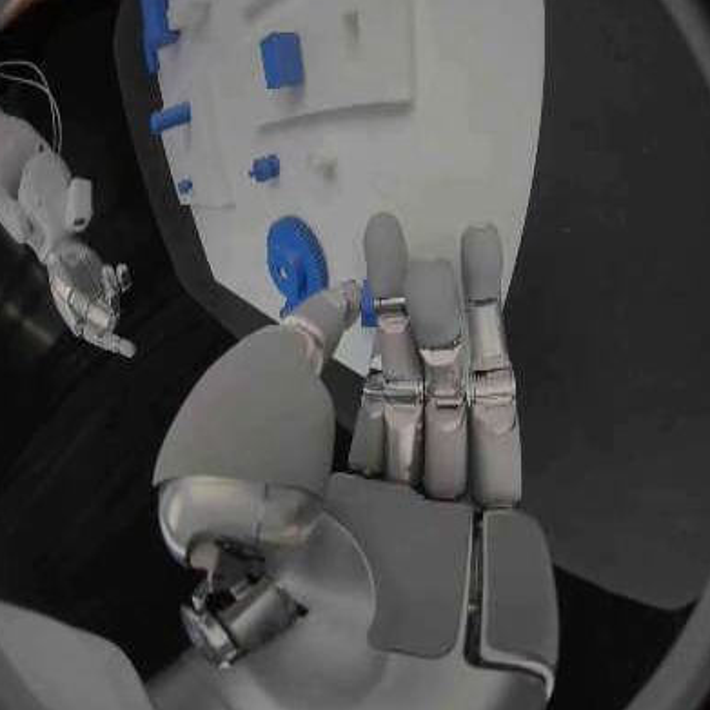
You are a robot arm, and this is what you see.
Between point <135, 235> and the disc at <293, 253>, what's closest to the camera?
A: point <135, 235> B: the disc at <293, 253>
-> B
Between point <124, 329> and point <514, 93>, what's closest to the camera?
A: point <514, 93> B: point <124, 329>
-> A
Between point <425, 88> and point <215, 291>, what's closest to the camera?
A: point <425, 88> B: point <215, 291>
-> A
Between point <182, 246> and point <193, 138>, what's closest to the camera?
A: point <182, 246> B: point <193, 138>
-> B
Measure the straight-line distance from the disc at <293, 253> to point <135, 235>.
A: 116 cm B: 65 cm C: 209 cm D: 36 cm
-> A
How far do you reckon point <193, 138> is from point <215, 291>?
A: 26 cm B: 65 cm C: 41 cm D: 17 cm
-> A
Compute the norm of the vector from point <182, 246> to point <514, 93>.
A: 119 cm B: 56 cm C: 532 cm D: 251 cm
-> B
